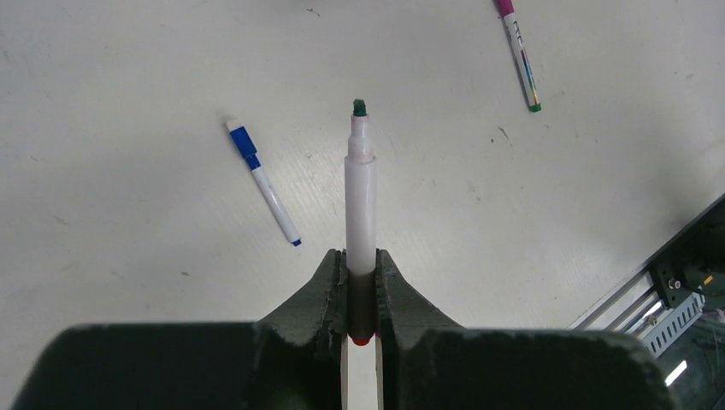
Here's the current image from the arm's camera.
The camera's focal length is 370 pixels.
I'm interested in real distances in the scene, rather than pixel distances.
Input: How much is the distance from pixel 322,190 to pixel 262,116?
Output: Roughly 7.8 centimetres.
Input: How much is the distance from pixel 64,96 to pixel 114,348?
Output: Roughly 30.5 centimetres.
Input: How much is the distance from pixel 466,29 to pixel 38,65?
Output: Roughly 34.3 centimetres.
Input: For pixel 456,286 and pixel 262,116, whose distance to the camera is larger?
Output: Probably pixel 456,286.
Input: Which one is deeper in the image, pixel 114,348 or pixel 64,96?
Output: It's pixel 64,96.
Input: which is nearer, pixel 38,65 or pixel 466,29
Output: Pretty sure it's pixel 38,65.
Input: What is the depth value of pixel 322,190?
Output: Approximately 31.8 centimetres.
